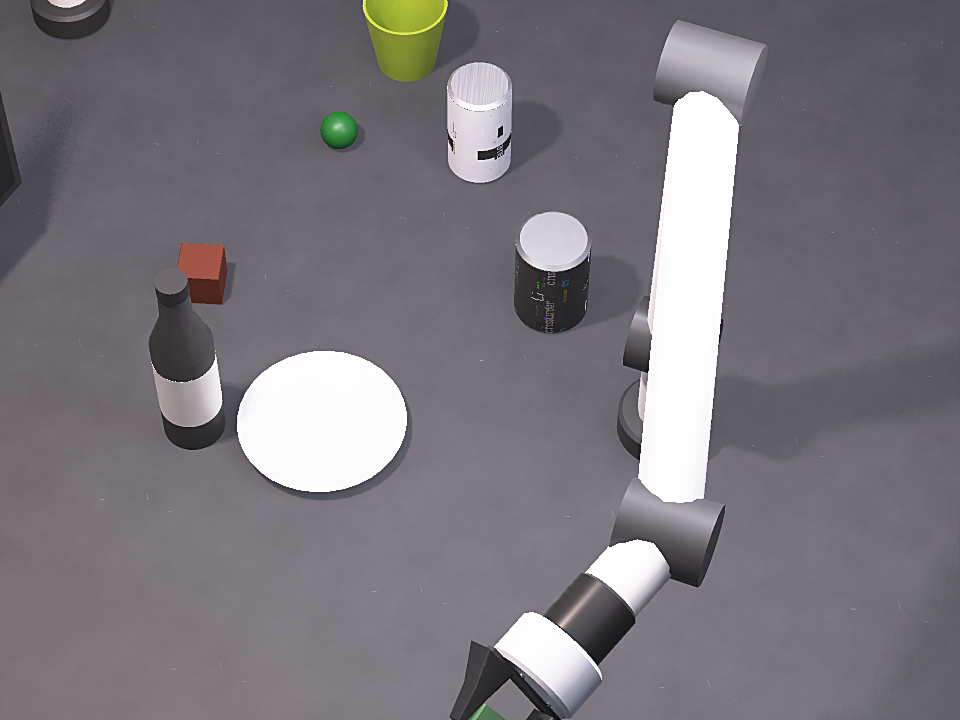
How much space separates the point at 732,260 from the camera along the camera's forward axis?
2470 mm

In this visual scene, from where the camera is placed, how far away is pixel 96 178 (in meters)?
2.530

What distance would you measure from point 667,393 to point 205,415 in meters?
0.564

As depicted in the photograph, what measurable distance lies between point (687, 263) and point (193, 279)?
2.178 ft

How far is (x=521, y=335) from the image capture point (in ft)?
7.921

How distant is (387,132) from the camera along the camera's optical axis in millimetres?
2568

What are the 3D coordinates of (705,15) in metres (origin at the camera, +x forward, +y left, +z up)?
(2.668, -0.250, 0.381)

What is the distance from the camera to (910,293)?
2446mm

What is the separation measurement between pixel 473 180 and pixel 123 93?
1.306 ft

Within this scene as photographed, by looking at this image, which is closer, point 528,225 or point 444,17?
point 528,225

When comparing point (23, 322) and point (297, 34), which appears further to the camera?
point (297, 34)

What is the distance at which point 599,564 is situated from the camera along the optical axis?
1.891 m

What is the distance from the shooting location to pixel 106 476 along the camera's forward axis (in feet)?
7.598

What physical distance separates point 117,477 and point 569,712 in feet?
2.098

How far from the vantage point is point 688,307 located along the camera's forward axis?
1.911 meters

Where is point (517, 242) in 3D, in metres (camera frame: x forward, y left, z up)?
(2.346, -0.036, 0.114)
